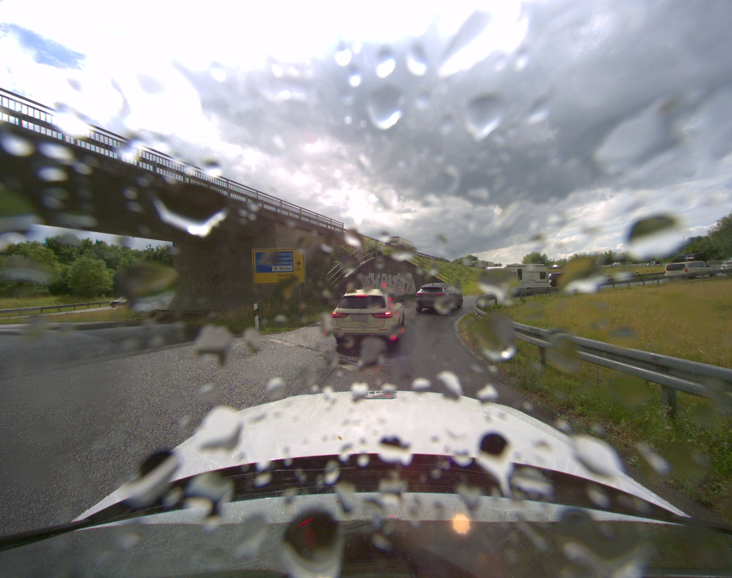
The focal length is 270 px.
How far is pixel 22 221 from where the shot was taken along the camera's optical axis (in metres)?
14.3

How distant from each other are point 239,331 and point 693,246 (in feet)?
335

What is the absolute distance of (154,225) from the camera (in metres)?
15.4

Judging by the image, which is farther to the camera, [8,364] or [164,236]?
[164,236]

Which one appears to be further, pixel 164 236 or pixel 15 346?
pixel 164 236

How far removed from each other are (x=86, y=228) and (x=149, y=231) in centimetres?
307

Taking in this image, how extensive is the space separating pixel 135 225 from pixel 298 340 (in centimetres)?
1416

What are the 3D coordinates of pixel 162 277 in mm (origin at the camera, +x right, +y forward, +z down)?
(-46788, 61501, -2166)

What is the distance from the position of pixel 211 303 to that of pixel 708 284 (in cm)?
3867

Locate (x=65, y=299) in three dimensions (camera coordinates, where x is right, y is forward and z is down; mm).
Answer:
(-46268, 41510, 1758)

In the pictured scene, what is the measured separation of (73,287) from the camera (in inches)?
1720

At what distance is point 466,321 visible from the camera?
1039 cm

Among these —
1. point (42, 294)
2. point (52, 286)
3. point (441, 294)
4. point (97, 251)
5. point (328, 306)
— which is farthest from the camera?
point (97, 251)

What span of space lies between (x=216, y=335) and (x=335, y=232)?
55.5 ft

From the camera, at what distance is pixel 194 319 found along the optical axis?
53.5 ft

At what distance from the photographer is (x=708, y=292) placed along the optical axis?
1799cm

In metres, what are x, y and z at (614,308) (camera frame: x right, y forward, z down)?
(12.71, 14.33, 1.08)

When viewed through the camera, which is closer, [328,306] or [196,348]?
[196,348]

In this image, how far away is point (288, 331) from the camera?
10.0 metres

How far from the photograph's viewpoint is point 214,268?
21.3 meters

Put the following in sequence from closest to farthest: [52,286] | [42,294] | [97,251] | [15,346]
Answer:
[15,346] < [42,294] < [52,286] < [97,251]

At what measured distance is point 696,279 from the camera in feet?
87.3

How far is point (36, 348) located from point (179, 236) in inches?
520
